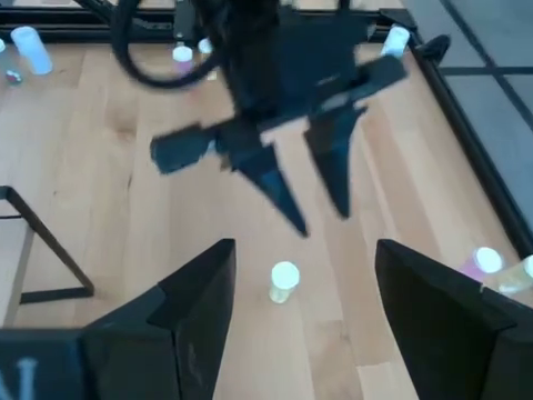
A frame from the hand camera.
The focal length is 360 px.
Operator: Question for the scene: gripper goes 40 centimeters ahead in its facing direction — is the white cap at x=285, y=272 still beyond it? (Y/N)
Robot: N
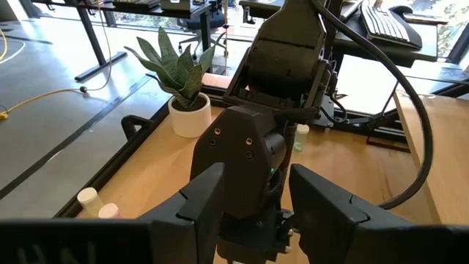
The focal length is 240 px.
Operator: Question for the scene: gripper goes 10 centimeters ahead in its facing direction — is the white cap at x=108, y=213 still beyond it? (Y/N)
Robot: Y
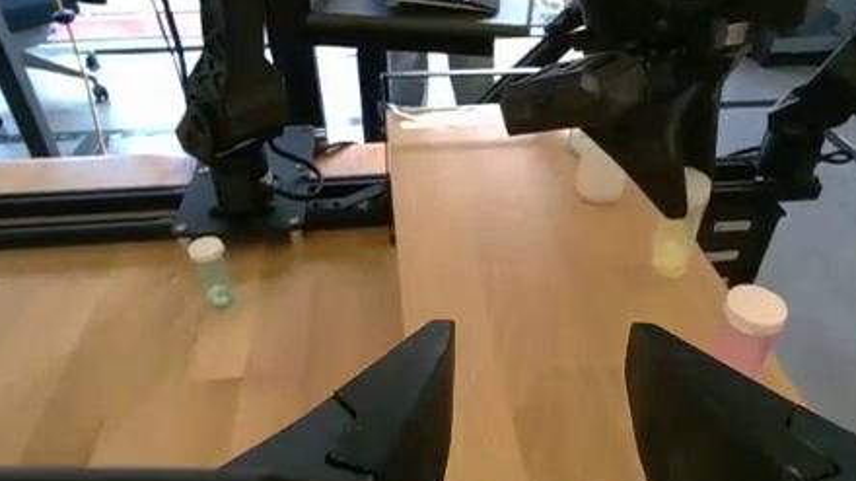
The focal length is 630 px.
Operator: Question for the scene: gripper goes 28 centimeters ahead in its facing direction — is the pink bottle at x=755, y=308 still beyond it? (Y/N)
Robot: N
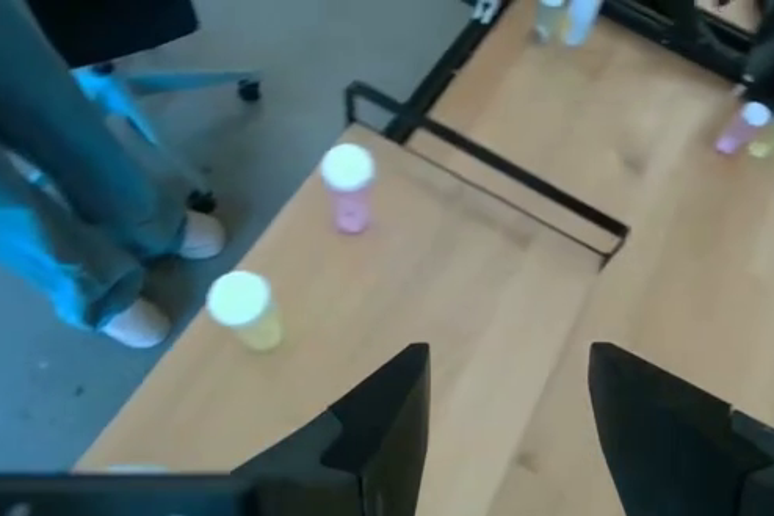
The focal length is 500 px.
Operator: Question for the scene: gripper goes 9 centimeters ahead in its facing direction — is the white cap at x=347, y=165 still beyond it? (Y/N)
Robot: Y
